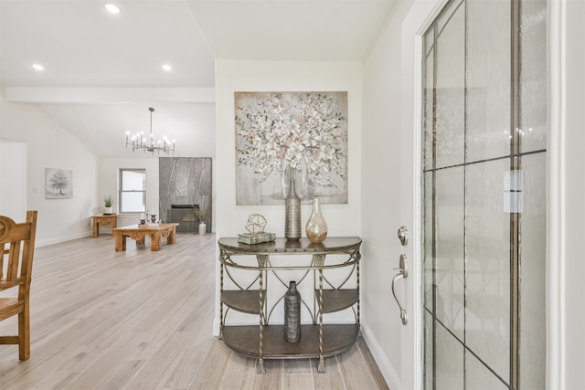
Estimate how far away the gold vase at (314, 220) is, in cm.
216.4
